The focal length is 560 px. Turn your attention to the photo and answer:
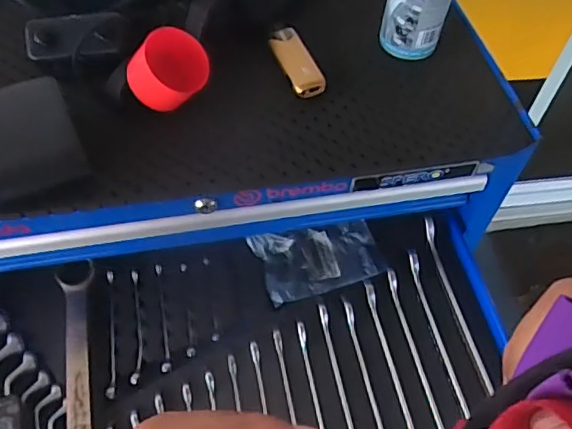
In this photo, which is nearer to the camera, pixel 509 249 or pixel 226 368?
pixel 226 368

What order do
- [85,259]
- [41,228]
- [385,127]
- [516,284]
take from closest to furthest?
[41,228] → [385,127] → [85,259] → [516,284]

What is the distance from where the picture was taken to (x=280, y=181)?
0.526 meters

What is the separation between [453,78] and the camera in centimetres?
60.9

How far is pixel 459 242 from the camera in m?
0.657

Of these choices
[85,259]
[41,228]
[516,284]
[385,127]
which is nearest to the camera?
[41,228]

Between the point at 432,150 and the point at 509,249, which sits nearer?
the point at 432,150

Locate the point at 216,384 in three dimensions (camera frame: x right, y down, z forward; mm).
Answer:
(-70, 171, 558)

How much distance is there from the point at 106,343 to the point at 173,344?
0.068 metres

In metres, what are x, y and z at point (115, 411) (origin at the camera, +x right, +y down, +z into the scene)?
(-0.165, 0.191, 0.538)

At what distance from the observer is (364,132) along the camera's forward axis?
1.829 ft

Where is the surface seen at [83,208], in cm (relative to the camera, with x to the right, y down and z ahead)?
(-18.2, -0.5, 49.8)

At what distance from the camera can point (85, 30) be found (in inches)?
21.78

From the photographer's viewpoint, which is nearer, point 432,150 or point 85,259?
point 432,150

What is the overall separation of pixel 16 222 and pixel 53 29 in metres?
0.203

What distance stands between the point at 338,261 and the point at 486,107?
23.2 centimetres

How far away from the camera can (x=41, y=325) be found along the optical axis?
587 millimetres

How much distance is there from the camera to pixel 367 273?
620 mm

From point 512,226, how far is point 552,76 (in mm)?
547

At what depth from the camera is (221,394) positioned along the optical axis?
0.555 meters

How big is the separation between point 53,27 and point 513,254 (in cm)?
141.2

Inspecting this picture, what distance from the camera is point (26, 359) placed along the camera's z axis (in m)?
0.564

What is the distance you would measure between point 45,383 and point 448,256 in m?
0.454
